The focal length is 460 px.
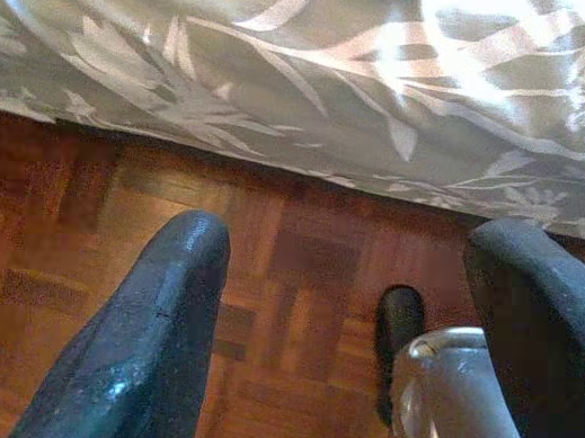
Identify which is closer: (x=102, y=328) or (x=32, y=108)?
(x=102, y=328)

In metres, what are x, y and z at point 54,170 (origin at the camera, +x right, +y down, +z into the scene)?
(-0.353, -0.072, 0.680)

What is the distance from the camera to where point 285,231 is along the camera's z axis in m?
0.664

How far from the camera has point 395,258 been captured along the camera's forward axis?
0.654m

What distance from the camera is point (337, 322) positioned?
26.00 inches

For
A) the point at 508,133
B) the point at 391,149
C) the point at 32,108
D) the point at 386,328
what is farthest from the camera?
the point at 386,328

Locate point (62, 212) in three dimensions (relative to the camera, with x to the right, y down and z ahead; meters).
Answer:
(-0.340, -0.010, 0.680)

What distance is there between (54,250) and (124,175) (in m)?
0.153

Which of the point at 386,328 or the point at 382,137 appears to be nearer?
the point at 382,137

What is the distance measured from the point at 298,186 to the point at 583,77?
0.441 metres

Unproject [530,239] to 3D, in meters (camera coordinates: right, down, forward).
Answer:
(0.046, 0.004, 0.084)

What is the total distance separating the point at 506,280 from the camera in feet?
0.269

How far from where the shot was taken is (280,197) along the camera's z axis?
0.661 metres

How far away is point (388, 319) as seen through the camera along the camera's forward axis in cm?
63.1

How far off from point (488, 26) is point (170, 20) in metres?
0.186

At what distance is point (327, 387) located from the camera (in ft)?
2.172

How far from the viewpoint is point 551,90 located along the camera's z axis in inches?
10.22

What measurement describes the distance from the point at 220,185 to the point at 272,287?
169 mm

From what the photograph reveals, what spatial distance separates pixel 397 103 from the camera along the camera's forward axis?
0.927 ft

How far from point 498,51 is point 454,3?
3.8 centimetres

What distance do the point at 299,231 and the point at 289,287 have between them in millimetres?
84

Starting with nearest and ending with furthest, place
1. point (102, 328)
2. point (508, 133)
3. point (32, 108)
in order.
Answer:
1. point (102, 328)
2. point (508, 133)
3. point (32, 108)

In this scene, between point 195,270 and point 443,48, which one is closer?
point 195,270
